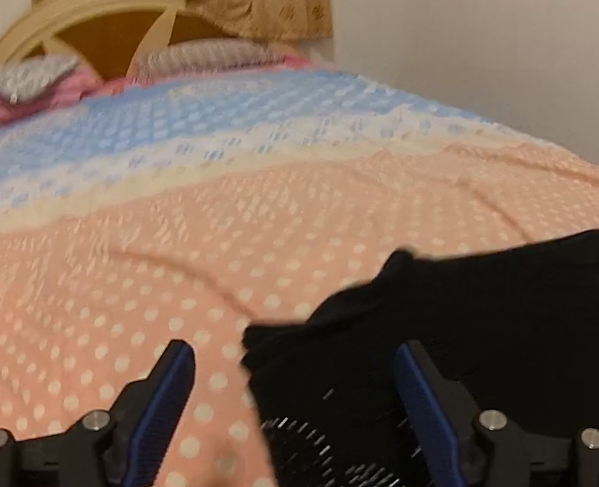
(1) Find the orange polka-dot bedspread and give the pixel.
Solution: (60, 297)
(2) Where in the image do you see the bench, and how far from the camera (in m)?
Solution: No bench in view, so I can't say.
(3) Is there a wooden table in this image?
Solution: no
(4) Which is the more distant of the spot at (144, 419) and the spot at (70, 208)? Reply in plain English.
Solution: I'd go with the spot at (70, 208).
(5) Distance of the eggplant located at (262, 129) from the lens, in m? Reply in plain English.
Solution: There isn't an eggplant in this view.
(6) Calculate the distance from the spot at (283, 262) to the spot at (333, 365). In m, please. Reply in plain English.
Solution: They're about 0.099 meters apart.
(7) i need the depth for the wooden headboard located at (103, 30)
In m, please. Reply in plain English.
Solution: I'd say 1.362 meters.
